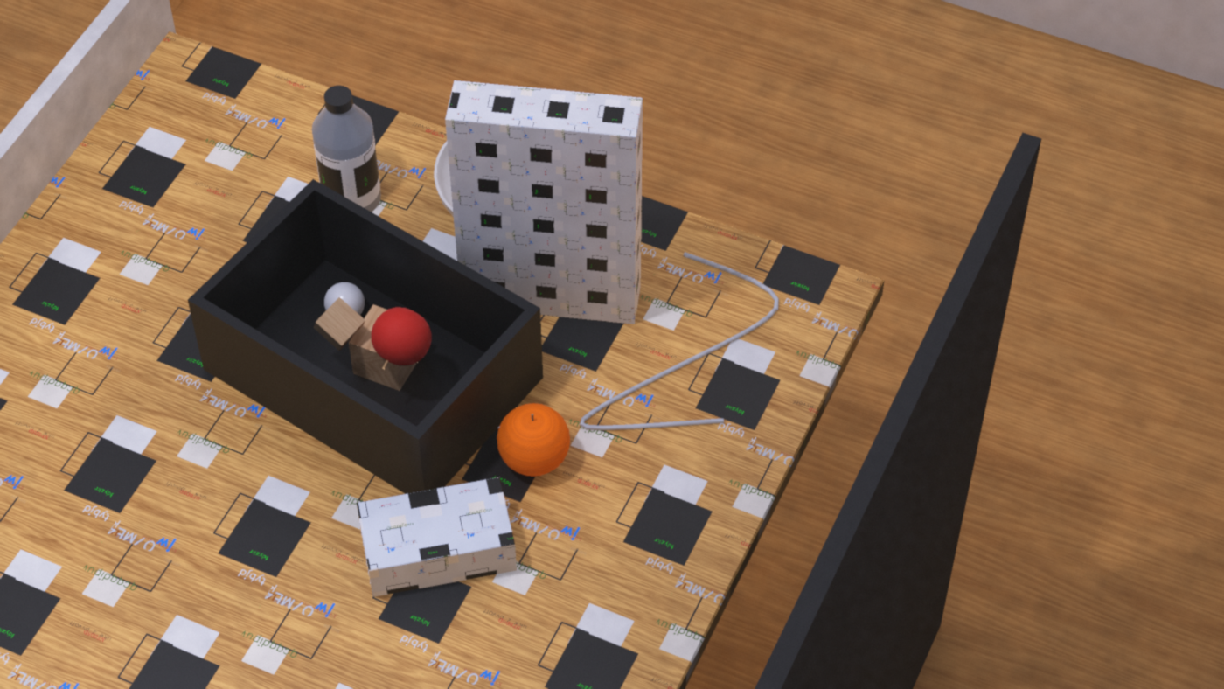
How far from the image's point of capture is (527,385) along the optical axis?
2527mm

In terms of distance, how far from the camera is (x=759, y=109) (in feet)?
12.06

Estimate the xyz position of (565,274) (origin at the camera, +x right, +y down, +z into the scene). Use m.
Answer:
(-0.049, -0.073, 2.543)

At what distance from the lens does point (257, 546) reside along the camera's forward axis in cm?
242.7

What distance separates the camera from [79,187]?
2715 mm

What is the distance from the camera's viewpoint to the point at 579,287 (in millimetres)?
2557

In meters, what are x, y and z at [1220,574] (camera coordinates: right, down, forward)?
(0.799, 0.302, 3.175)

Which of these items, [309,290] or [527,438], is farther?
[309,290]

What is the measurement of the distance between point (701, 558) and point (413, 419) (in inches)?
13.42

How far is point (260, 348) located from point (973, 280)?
71.8 cm

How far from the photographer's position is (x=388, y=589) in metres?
2.39

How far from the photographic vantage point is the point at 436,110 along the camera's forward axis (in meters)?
3.68

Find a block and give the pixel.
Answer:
(339,323)

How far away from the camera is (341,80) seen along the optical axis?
3.71 m

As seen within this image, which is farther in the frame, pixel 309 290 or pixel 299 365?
pixel 309 290

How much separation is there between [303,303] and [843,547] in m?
0.77

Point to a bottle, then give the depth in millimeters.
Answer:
(346, 149), 2595 millimeters

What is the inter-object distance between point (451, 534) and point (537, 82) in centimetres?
146.0

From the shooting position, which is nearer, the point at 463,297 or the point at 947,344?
the point at 947,344
